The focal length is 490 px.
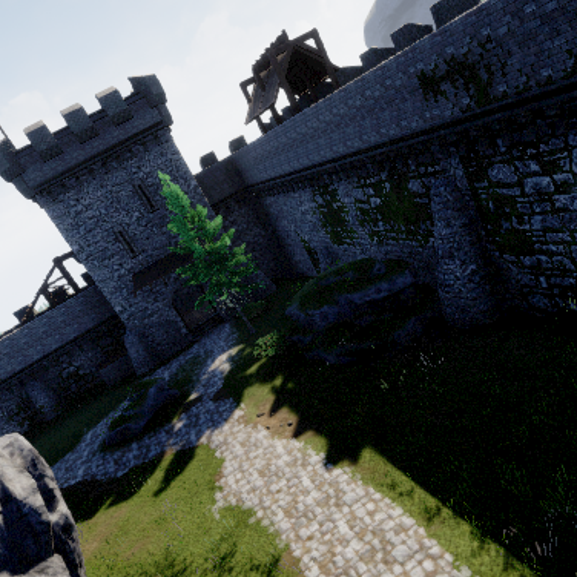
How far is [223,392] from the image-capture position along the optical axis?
83.2 feet

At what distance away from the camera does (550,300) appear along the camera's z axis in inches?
683

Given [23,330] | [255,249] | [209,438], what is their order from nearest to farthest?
[209,438] < [23,330] < [255,249]

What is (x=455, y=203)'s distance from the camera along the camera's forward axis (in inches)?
741

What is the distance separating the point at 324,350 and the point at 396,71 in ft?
37.8

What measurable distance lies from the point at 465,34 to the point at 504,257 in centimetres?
770

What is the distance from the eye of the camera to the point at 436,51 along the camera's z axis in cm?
1579

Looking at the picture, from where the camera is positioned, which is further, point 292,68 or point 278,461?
point 292,68

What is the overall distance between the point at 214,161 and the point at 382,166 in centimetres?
2452

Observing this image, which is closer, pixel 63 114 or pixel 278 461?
pixel 278 461

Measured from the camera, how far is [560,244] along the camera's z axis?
1573 centimetres

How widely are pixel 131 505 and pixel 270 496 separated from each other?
23.2 ft

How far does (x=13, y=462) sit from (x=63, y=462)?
14.9m

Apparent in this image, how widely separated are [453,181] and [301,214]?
16620mm

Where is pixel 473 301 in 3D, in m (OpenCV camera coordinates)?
(7.34, 0.59, 19.26)

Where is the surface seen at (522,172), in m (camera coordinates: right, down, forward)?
(7.36, -3.54, 15.72)

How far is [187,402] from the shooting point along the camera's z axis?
85.7 ft

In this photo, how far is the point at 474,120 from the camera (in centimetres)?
1595

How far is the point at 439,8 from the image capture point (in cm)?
2060

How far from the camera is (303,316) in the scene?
2448 cm

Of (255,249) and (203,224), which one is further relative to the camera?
(255,249)

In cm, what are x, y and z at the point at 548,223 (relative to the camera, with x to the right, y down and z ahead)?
(832, -201, 1576)

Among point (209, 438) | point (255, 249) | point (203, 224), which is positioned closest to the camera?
point (209, 438)
